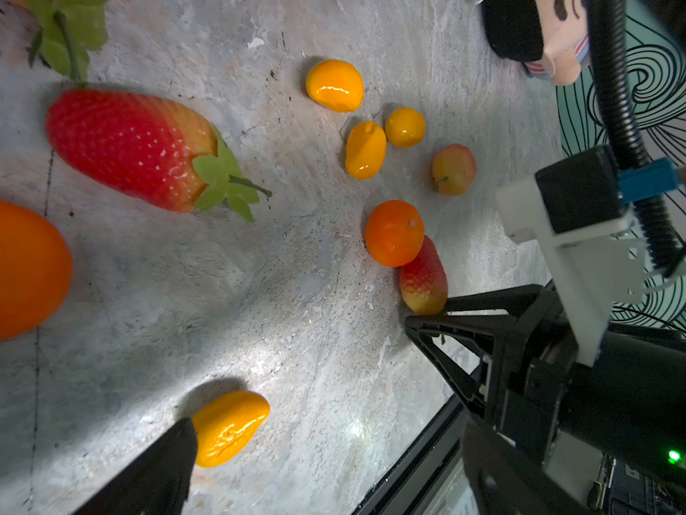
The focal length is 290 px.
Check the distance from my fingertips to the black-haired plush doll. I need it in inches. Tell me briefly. Approximately 14.9 in.
